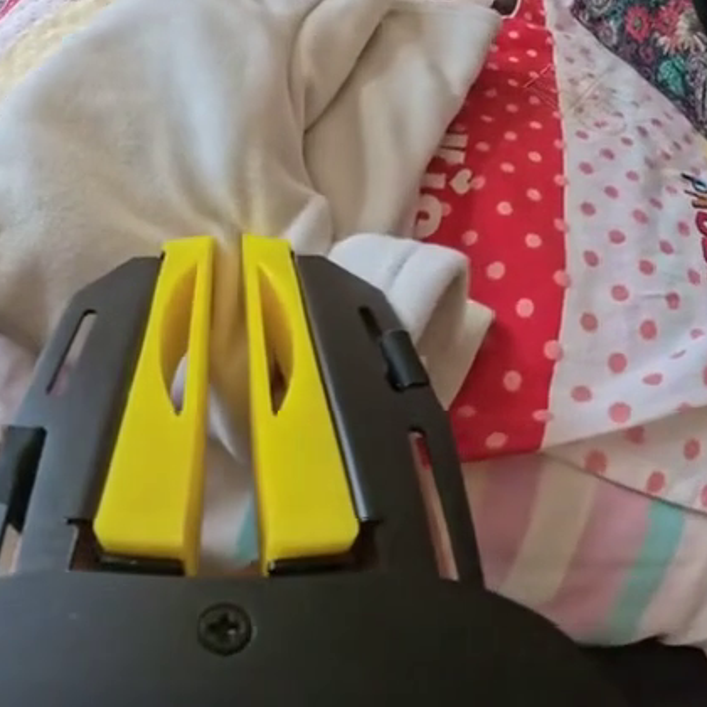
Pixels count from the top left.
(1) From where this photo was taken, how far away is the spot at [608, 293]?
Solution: 194 millimetres
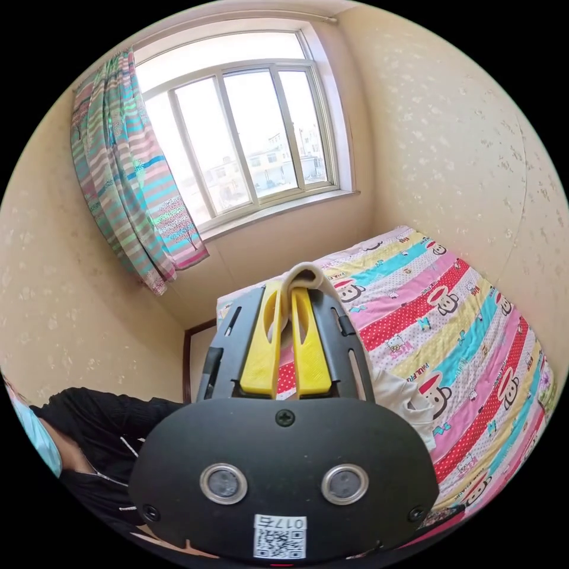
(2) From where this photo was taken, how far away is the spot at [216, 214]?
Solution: 1251 millimetres
